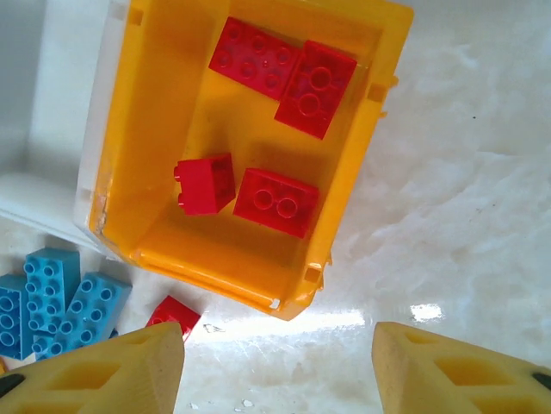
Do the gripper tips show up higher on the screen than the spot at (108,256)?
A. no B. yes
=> A
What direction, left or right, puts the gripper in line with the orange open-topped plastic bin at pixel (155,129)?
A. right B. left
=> B
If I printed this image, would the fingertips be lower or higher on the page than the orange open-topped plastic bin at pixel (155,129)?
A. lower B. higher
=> A
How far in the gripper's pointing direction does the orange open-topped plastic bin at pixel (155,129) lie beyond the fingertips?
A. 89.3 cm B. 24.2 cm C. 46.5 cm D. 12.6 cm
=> D
